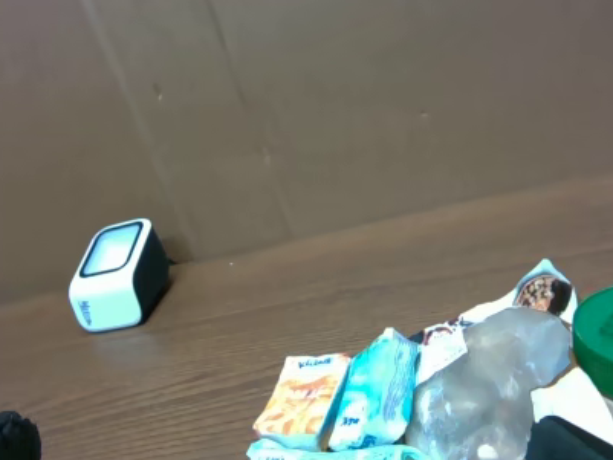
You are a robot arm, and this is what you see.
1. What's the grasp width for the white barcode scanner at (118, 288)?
11.6 centimeters.
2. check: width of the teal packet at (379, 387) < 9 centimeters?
Yes.
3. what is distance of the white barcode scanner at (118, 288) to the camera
55.1 centimeters.
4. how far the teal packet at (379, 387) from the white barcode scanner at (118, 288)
35.2 centimeters.
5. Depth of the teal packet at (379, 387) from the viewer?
30.5 centimeters.
